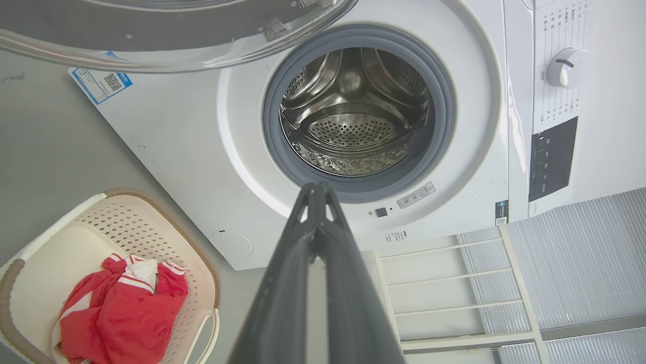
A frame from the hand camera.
**Can you tell how far the spot at (145, 237) is from the camera, in inches?**
18.1 inches.

**how far is it the spot at (495, 124) to the spot at (145, 237)
Measure in inches.**
26.1 inches.

**What's the depth of the spot at (205, 227) in this frame, in inches?**
25.0 inches.

